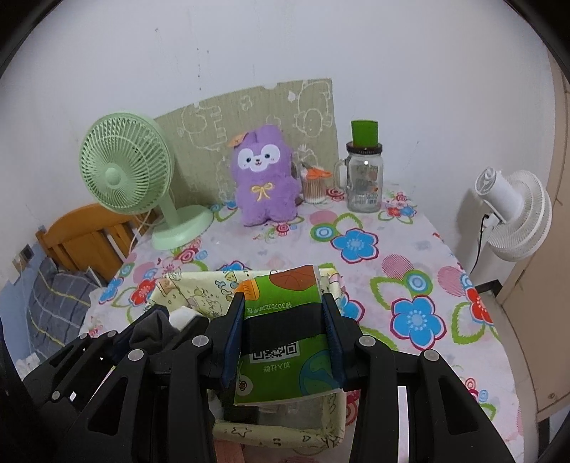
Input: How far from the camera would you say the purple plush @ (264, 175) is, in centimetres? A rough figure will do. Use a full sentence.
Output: The range from the camera to the purple plush @ (264, 175) is 42 centimetres.
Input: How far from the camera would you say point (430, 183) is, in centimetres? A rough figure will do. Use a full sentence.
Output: The range from the camera to point (430, 183) is 52 centimetres.
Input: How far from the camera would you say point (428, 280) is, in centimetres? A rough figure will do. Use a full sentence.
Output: The range from the camera to point (428, 280) is 27 centimetres.
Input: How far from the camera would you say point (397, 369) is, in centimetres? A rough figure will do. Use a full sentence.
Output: The range from the camera to point (397, 369) is 6 centimetres.
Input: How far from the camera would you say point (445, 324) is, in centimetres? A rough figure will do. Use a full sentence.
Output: The range from the camera to point (445, 324) is 21 centimetres.
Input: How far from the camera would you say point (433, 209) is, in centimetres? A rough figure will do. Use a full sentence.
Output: The range from the camera to point (433, 209) is 57 centimetres.
